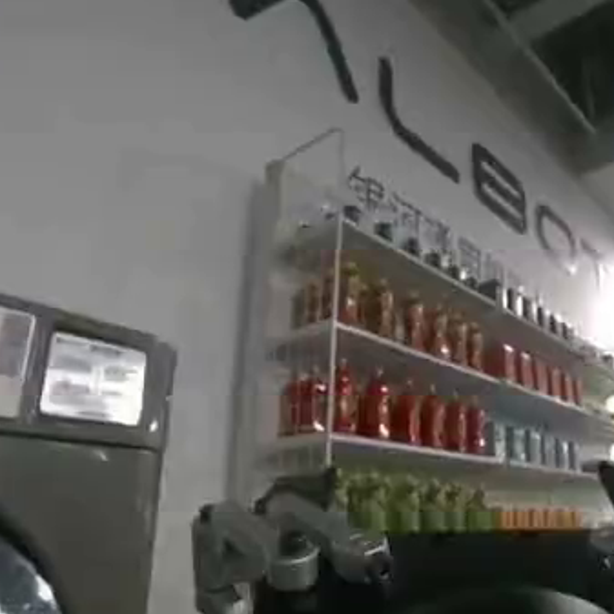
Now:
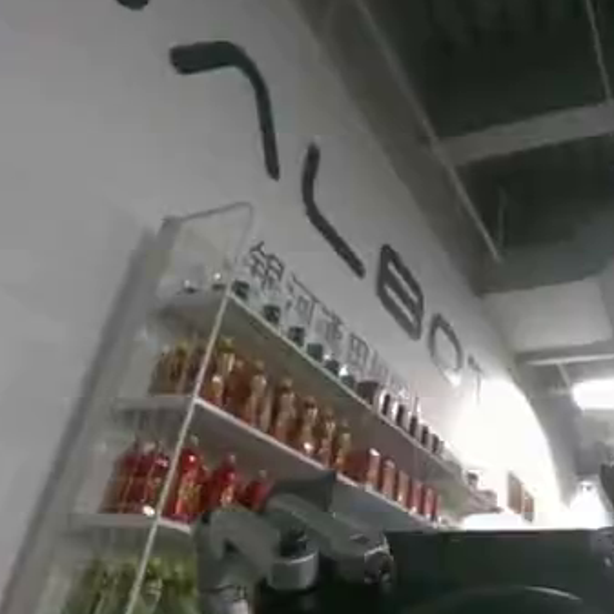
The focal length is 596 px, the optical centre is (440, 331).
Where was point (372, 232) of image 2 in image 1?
[459, 133]
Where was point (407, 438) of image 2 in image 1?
[536, 329]
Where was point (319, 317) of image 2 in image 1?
[426, 229]
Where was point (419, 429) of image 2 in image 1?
[547, 319]
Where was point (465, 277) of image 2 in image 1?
[561, 159]
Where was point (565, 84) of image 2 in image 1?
out of view
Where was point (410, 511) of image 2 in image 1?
[554, 398]
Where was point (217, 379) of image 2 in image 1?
[351, 302]
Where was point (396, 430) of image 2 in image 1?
[524, 324]
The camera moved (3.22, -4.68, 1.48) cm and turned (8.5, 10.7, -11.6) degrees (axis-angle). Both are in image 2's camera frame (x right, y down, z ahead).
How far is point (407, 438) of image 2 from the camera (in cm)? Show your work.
Same point in image 1: (536, 329)
Lens distortion: small
Without the rotation = (536, 329) rotated by (-8.5, -10.7, 11.6) degrees = (414, 425)
Parallax in y = 425 − 438 = -13 px
Pixels from centre = 425 − 331 = 94 px
Depth = (focal length × move down − pixels from centre × move ahead) ÷ parallax = (596 × (-4.68) − 94 × 1.48) ÷ (-13) = (-2789.28 − 139.12) ÷ (-13) = -2928.4 ÷ (-13) = 225.3 cm
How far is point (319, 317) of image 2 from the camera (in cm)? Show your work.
Same point in image 1: (426, 229)
Lens distortion: small
Without the rotation = (426, 229) rotated by (-8.5, -10.7, 11.6) degrees = (327, 305)
Parallax in y = 305 − 317 = -12 px
Pixels from centre = 305 − 331 = -26 px
Depth = (focal length × move down − pixels from centre × move ahead) ÷ parallax = (596 × (-4.68) − (-26) × 1.48) ÷ (-12) = (-2789.28 − (-38.48)) ÷ (-12) = -2750.8 ÷ (-12) = 229.2 cm
